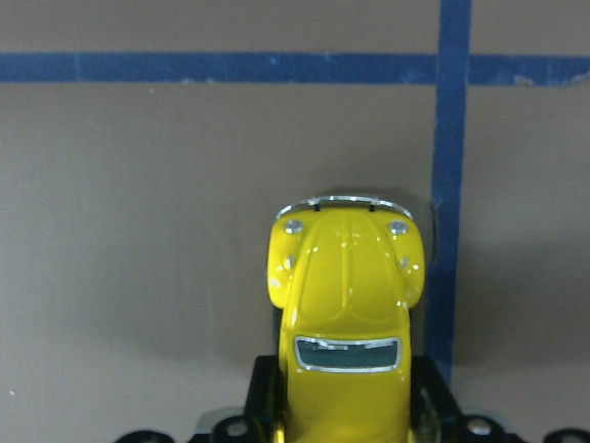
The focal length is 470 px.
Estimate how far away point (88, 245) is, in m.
0.163
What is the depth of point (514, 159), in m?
0.156
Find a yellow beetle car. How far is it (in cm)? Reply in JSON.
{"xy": [345, 263], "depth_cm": 13.4}
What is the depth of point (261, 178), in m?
0.158
